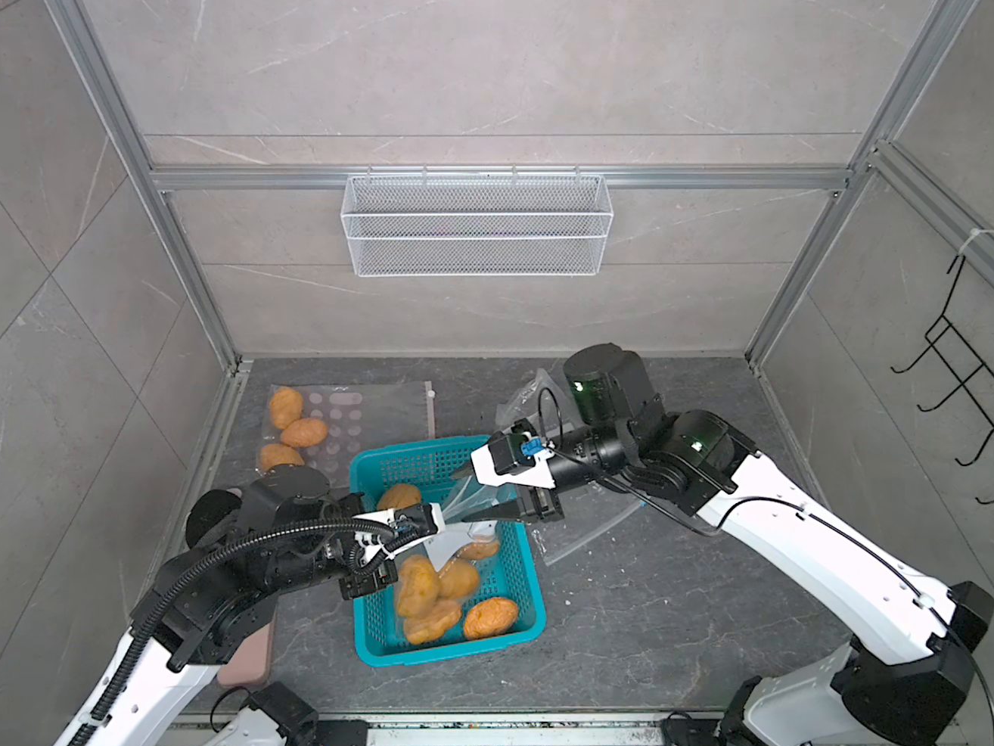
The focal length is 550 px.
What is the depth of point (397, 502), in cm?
94.4
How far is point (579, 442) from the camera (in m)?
0.541
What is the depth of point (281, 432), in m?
1.061
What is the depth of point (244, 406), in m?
1.149
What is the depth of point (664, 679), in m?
0.817
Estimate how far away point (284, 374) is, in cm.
121.2
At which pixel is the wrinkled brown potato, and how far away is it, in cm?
(287, 402), 108.5 cm
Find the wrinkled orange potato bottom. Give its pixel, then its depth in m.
(492, 617), 0.809 m
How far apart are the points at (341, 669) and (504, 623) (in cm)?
25.4
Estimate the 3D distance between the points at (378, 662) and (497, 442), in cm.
37.6
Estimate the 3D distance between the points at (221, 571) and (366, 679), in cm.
45.5
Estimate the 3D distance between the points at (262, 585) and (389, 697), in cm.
43.9
